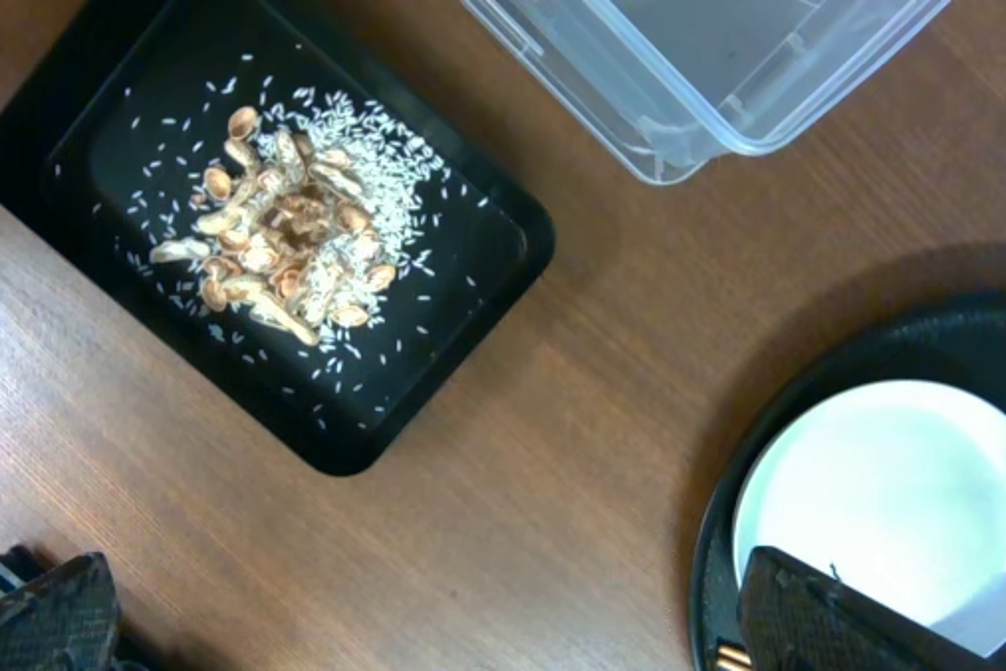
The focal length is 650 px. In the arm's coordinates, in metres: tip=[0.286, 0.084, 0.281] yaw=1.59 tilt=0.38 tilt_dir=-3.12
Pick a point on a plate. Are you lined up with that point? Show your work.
Plate: pixel (897, 493)
Where the gripper would land: (434, 380)
Gap right in the image ~ 0.280 m
Gap up in the image ~ -0.066 m
Image right, in the arm's axes = (cos(yaw), sin(yaw)) = (cos(1.59), sin(1.59)) = (-0.019, 1.000)
Image up, in the arm's axes = (-sin(yaw), cos(yaw)) = (-1.000, -0.019)
Move = gap right * image right + gap up * image up = 0.280 * (-0.019, 1.000) + (-0.066) * (-1.000, -0.019) = (0.061, 0.281) m
Target = tip + move = (0.286, 0.084) + (0.061, 0.281) = (0.347, 0.365) m
Distance to move = sqrt(0.061**2 + 0.281**2) = 0.288 m
Lined up (within 0.02 m)? 0.288 >= 0.02, so no
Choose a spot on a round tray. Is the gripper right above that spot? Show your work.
Round tray: pixel (981, 344)
Where the gripper would land: (434, 380)
Gap right in the image ~ 0.323 m
Gap up in the image ~ 0.025 m
Image right, in the arm's axes = (cos(yaw), sin(yaw)) = (cos(1.59), sin(1.59)) = (-0.019, 1.000)
Image up, in the arm's axes = (-sin(yaw), cos(yaw)) = (-1.000, -0.019)
Move = gap right * image right + gap up * image up = 0.323 * (-0.019, 1.000) + 0.025 * (-1.000, -0.019) = (-0.031, 0.323) m
Target = tip + move = (0.286, 0.084) + (-0.031, 0.323) = (0.255, 0.407) m
Distance to move = sqrt((-0.031)**2 + 0.323**2) = 0.324 m
Lined up (within 0.02 m)? 0.324 >= 0.02, so no
